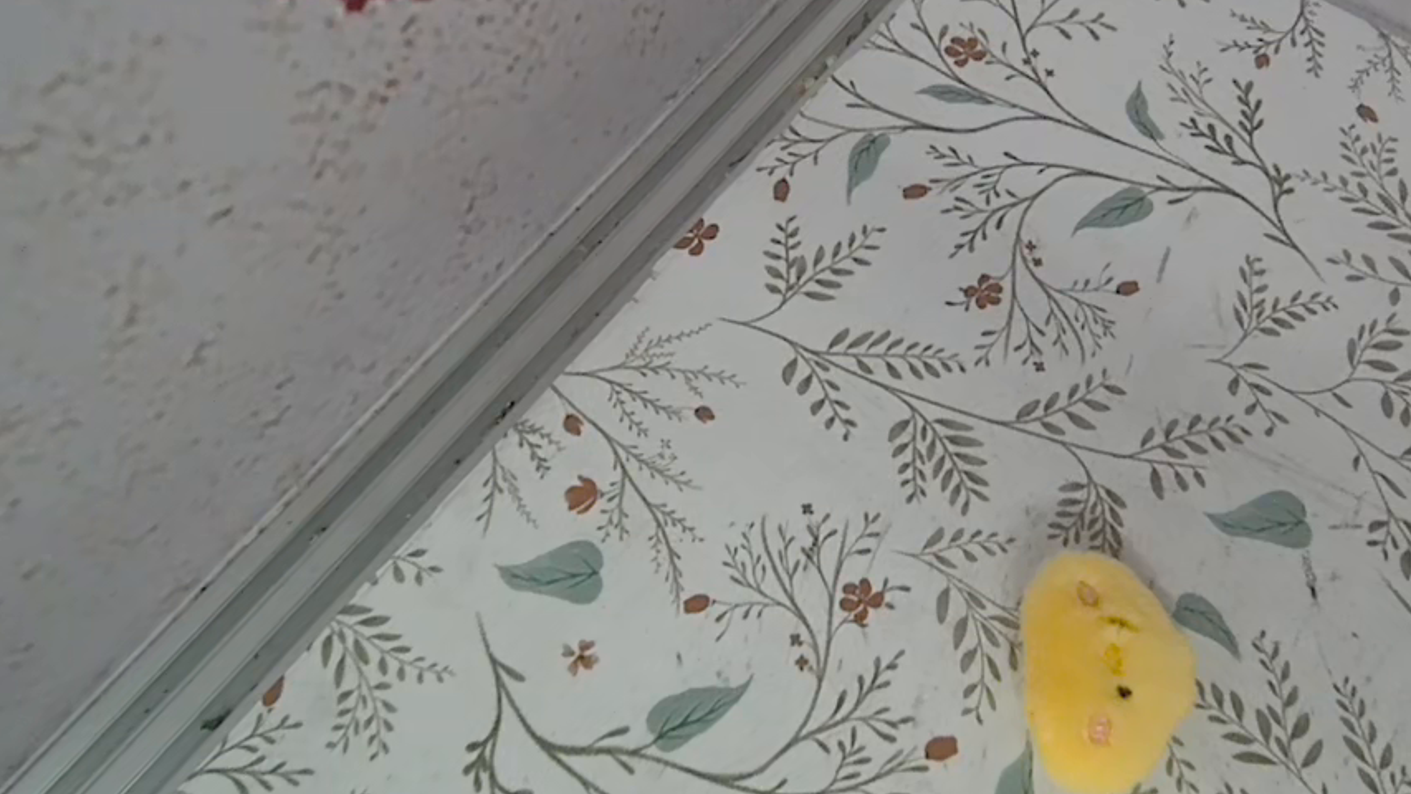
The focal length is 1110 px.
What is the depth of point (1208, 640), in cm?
33.5
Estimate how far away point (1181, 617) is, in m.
0.34
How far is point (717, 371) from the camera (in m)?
0.38
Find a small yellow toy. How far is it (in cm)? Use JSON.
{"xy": [1100, 647], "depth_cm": 30.8}
